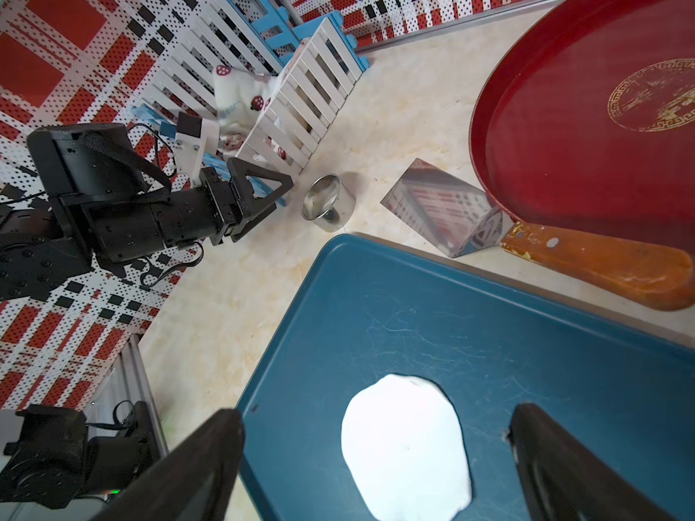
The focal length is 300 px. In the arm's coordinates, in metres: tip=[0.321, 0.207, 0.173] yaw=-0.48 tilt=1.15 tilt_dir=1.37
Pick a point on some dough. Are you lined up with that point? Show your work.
Dough: at (404, 449)
Spot straight below the gripper: (491, 458)
Offset right in the picture ≈ -0.065 m
Offset up in the picture ≈ 0.007 m
Picture right, in the arm's axes = (cos(yaw), sin(yaw)) = (cos(-0.48), sin(-0.48)) = (0.887, -0.462)
Picture up, in the arm's axes = (-sin(yaw), cos(yaw)) = (0.462, 0.887)
Move = offset right × picture right + offset up × picture up = -0.065 × (0.887, -0.462) + 0.007 × (0.462, 0.887) = (-0.054, 0.036) m
New position = tip + move = (0.321, 0.207) + (-0.054, 0.036) = (0.267, 0.243) m
Length of the move = √((-0.054)² + 0.036²) = 0.065 m
Lined up (within 0.02 m)? 0.065 ≥ 0.02, so no
